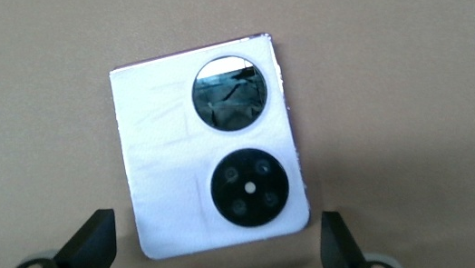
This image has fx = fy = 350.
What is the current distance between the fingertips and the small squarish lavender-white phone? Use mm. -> approx. 37 mm
